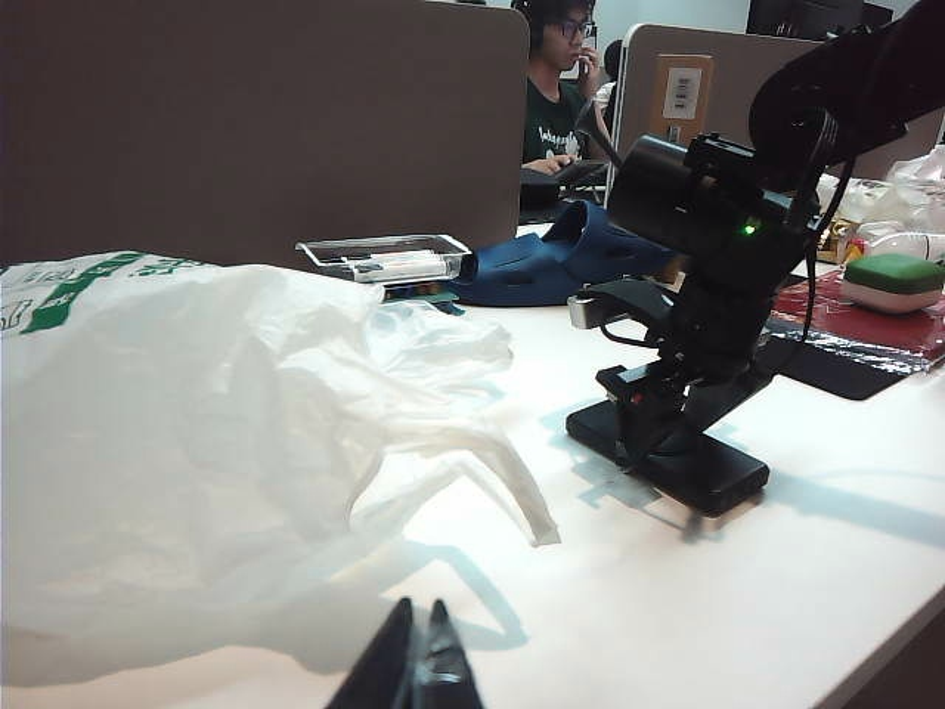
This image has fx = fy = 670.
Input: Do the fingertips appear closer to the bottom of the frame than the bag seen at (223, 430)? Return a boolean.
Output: true
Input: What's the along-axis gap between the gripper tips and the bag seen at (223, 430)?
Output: 18.6 centimeters
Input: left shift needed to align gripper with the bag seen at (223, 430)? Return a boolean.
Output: true
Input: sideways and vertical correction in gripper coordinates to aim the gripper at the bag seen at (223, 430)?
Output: left: 11.2 centimeters, down: 9.9 centimeters
